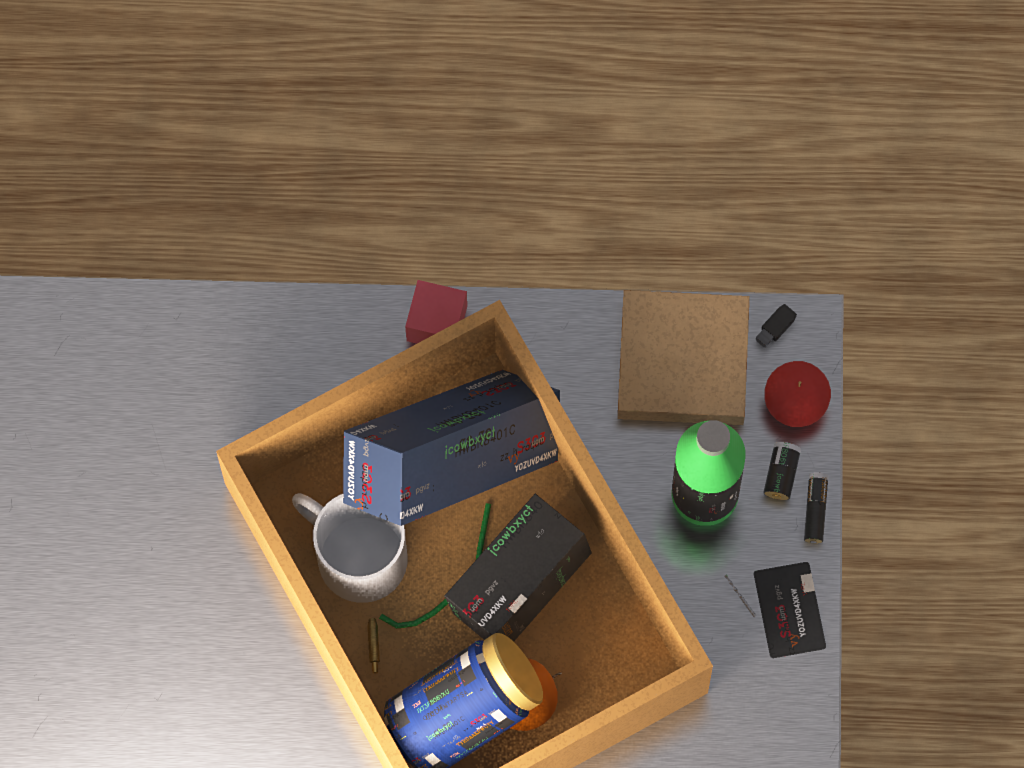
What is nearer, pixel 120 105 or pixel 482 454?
pixel 482 454

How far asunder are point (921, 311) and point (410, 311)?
103.7cm

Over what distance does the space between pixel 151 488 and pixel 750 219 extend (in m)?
1.127

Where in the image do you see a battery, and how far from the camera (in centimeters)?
(816, 507), 413.6 centimeters

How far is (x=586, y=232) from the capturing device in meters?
5.057

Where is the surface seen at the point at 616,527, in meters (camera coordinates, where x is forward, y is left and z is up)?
(4.028, -0.096, -0.132)

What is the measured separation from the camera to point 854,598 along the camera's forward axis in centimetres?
493.6

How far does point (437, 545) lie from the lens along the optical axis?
163.14 inches

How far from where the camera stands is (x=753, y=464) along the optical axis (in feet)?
13.672

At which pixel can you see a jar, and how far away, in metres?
(463,703), 3.965 metres

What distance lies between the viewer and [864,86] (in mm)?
5104

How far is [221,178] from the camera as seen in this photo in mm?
5077

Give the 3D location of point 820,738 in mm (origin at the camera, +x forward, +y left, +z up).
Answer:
(4094, -288, -331)

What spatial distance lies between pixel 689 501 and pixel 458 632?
25.2cm

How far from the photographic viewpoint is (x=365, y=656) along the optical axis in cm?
411.5

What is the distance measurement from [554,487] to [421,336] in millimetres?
192

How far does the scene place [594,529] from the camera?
4.147 metres
